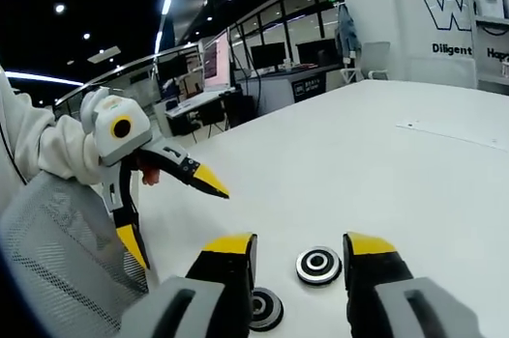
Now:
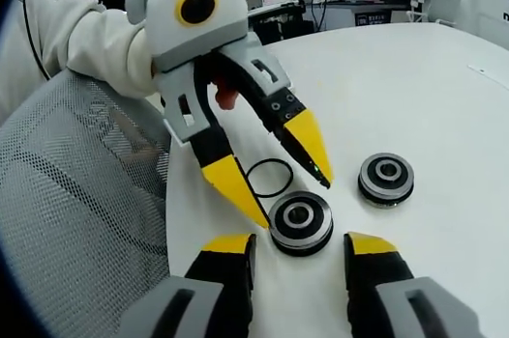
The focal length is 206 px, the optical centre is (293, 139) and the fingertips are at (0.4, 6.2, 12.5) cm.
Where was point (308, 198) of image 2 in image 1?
[260, 292]
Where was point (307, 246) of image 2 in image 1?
[266, 324]
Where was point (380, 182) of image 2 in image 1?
[313, 270]
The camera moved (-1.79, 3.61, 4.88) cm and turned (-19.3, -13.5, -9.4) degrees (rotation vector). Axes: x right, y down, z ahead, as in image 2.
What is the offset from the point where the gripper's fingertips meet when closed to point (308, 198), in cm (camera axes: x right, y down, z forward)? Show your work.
In image 1: (260, 292)
Lens distortion: too large to triangulate
Depth ≈ 13.2 cm
Right of the camera = (x - centre x) · depth / focal length = (308 - 293) · 13.2 / 206 = 1.0 cm
Down from the camera = (y - centre y) · depth / focal length = (198 - 139) · 13.2 / 206 = 3.8 cm
Offset = (right, down, depth) - fingertips = (1.0, 3.8, 13.2) - (0.4, 6.2, 12.5) = (0.6, -2.4, 0.7) cm
Between the fingers? no
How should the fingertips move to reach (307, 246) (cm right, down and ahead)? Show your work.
In image 1: (266, 324)
Lens distortion: too large to triangulate
Depth ≈ 10.9 cm
Right of the camera ≈ 0.8 cm
Down from the camera ≈ 6.3 cm
Offset = (right, down, depth) - fingertips = (0.8, 6.3, 10.9) - (0.4, 6.2, 12.5) = (0.4, 0.1, -1.6) cm
Between the fingers? yes
